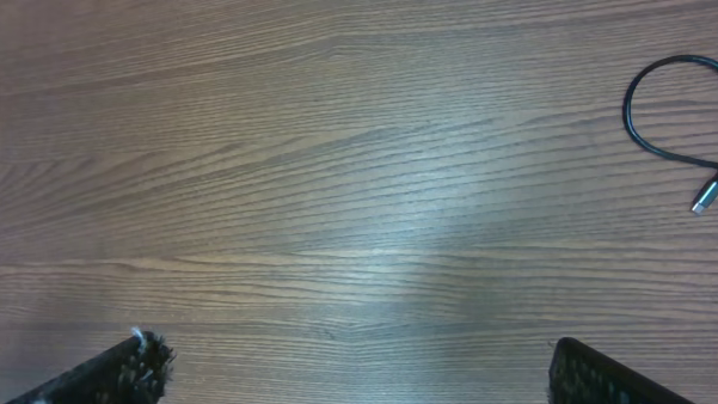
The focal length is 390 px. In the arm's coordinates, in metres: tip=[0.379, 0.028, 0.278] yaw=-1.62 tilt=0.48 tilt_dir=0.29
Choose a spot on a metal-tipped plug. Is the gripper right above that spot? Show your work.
Metal-tipped plug: at (711, 189)
Going straight down, the gripper lands at: (416, 257)
Gap right in the picture: about 0.249 m
Gap up in the picture: about 0.064 m
Picture right, in the arm's axes = (cos(yaw), sin(yaw)) = (cos(-1.62), sin(-1.62)) = (-0.049, -0.999)
Picture up, in the arm's axes = (-sin(yaw), cos(yaw)) = (0.999, -0.049)
Move = gap right * picture right + gap up * picture up = 0.249 * (-0.049, -0.999) + 0.064 * (0.999, -0.049) = (0.052, -0.252) m
Target = tip + move = (0.379, 0.028) + (0.052, -0.252) = (0.431, -0.224) m
Distance to move = sqrt(0.052^2 + (-0.252)^2) = 0.257 m
Lined up (within 0.02 m)? 0.257 >= 0.02, so no
